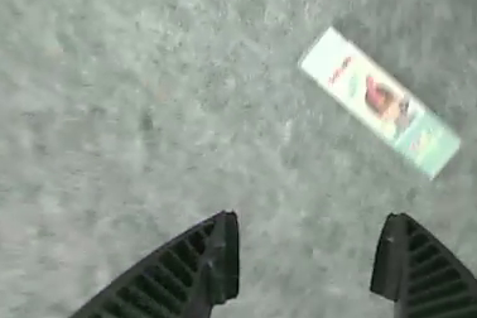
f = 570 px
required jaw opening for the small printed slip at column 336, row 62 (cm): 1.9
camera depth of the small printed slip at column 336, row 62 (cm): 19.9
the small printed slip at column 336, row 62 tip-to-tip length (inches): 2.6
